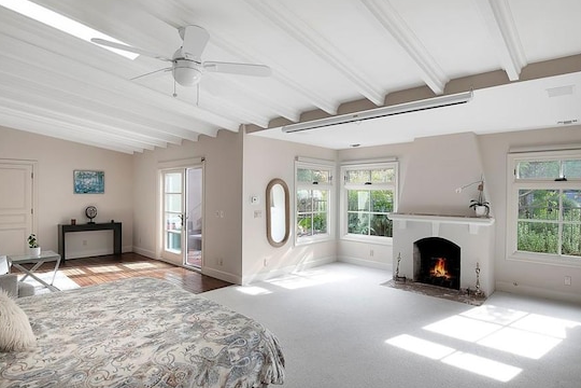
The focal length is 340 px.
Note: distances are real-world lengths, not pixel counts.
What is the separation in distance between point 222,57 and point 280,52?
1.77 feet

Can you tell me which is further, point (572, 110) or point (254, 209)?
point (254, 209)

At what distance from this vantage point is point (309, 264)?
636 centimetres

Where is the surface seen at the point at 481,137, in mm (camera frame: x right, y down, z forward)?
(2856, -843, 5081)

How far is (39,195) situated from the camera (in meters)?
6.81

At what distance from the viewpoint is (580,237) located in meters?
4.44

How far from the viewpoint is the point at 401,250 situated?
545 centimetres

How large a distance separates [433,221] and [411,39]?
3.22 m

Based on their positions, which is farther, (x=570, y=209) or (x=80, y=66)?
(x=570, y=209)

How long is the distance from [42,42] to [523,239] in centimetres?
611

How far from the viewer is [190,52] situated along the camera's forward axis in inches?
95.0

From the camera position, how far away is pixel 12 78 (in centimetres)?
372

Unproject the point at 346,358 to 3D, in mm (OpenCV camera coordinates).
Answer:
(478, 1395, 2844)

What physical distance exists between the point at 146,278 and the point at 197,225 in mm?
5163

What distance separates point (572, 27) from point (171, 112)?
4.43 meters

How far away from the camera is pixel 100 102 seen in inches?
170

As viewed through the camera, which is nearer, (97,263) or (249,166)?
(249,166)

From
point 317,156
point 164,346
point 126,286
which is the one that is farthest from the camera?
point 317,156

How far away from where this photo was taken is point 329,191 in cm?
687

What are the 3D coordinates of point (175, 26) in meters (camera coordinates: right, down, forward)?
(-0.83, -1.21, 2.44)

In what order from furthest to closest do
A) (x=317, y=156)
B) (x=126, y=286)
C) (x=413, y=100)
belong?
(x=317, y=156)
(x=413, y=100)
(x=126, y=286)

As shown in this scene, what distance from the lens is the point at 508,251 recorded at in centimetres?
490

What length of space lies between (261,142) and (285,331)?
10.1 ft
